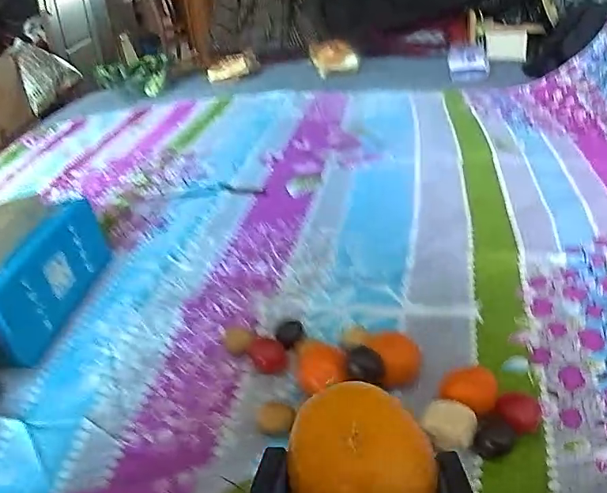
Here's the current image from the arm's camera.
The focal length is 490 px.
> I need the actual distance from the blue crate at 40,289 to point 358,39, not the on-screen one. (Unit: mm)
1354 millimetres.
> distance camera the blue crate at 40,289
(Unit: mm)
408 millimetres.
> How far away does point 32,418 sit from the point where this was shot? (Unit: mm)
335 millimetres.
> How far off is point 117,336 from point 88,434? (Unit: mm)
107 millimetres.
> Estimate the true distance between point 537,78 and point 32,418. (Unit: mm)
1071 millimetres.
> How much greater is the camera distance to point 91,224 than to point 593,265? (Unit: mm)
92 millimetres.
> Tell me: point 88,434 or point 358,39, which is nearer the camera?
Point 88,434.
